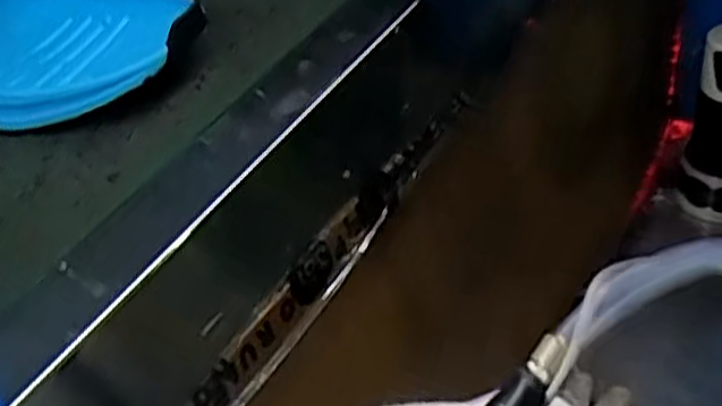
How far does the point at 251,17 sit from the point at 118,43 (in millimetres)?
84

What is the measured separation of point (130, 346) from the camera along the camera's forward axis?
2.273ft

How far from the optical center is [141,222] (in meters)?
0.345

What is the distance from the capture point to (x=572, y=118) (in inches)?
39.12

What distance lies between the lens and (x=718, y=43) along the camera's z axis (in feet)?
2.455

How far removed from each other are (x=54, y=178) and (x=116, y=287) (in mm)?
97

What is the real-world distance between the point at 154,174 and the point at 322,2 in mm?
183

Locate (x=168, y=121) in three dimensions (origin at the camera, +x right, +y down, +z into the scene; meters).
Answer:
(-0.097, -0.041, 0.408)

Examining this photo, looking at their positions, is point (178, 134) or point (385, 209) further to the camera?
point (385, 209)

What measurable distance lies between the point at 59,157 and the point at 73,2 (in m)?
0.116

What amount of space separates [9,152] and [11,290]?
102 millimetres

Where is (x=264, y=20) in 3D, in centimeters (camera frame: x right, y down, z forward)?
(-5.5, -10.4, 46.6)

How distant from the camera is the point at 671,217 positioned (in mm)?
892

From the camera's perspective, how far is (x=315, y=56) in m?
0.420

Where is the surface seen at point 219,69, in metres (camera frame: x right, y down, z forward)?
(-0.076, -0.071, 0.435)

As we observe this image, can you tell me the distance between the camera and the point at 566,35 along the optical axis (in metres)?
0.850

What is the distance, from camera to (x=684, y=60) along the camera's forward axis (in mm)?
928

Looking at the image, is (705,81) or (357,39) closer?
(357,39)

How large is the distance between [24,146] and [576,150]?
0.772 metres

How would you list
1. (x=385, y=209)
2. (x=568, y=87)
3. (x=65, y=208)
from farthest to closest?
1. (x=568, y=87)
2. (x=385, y=209)
3. (x=65, y=208)

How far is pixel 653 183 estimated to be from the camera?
0.911m

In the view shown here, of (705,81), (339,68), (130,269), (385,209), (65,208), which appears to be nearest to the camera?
(130,269)

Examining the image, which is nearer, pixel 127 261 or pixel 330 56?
pixel 127 261
